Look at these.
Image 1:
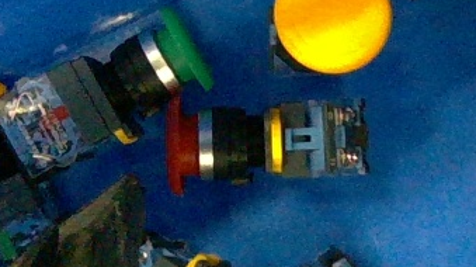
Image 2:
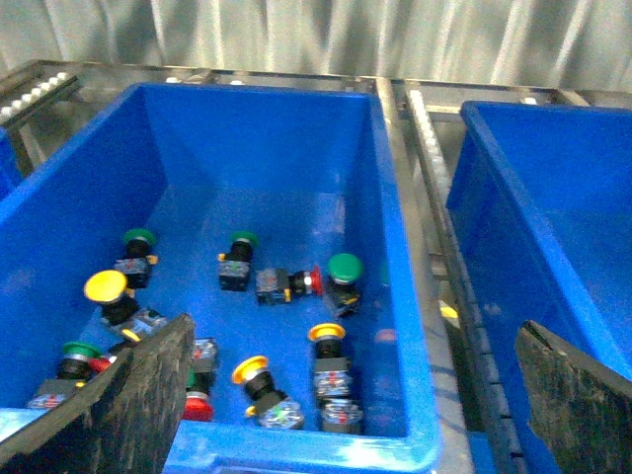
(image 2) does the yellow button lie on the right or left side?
left
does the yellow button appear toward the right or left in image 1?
right
